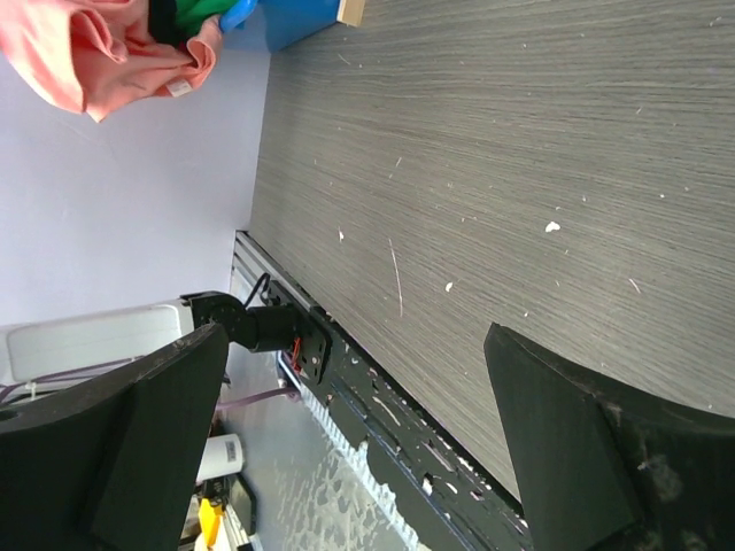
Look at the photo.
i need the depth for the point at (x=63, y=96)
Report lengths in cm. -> Depth: 45.5 centimetres.
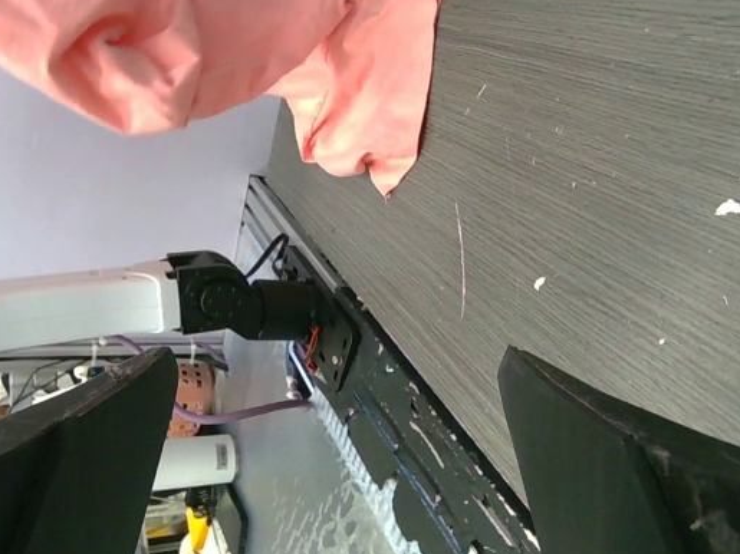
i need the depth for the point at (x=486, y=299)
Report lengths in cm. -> Depth: 36.4 centimetres.
